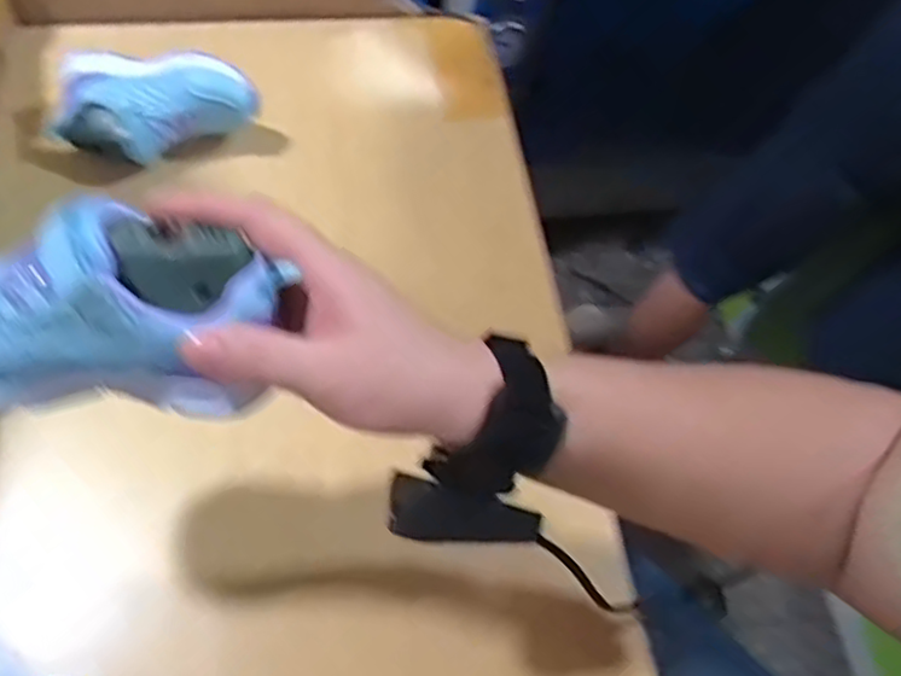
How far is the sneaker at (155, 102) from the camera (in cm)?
65.0
